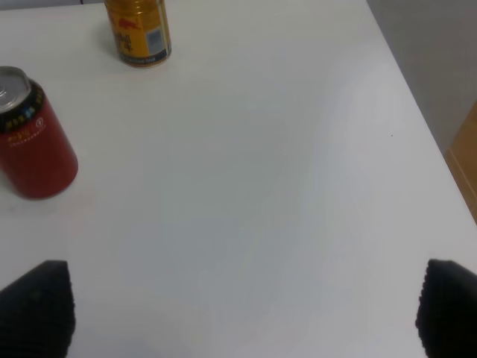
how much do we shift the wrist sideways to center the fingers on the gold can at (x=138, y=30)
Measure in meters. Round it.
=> left: 0.10 meters
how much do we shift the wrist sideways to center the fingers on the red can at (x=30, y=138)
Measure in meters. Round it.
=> left: 0.17 meters
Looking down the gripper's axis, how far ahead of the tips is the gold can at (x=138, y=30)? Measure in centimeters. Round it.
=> 43 centimeters
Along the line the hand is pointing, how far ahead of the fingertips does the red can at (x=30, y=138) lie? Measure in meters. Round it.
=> 0.26 meters
